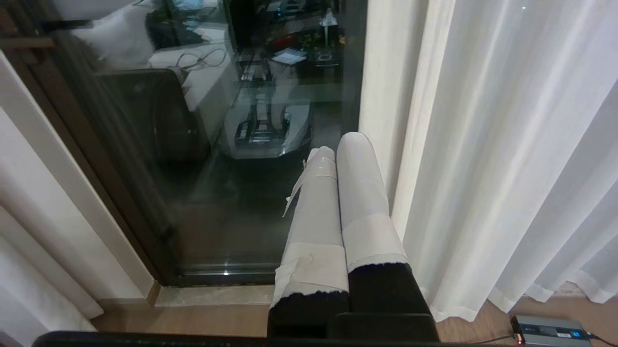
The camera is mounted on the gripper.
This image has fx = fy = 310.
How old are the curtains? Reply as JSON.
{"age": null, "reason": "can't tell from the photo"}
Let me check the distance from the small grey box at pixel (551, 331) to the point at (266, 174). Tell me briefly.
My estimate is 1103 mm.
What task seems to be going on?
No clear task is visible; the taped gripper is just pointed towards a glass door or window.
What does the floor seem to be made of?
The floor seems to be made of wood or a wood-look material.
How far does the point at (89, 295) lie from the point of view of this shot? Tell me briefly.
The depth is 1128 mm.
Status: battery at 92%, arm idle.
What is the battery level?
The battery level is 92%.
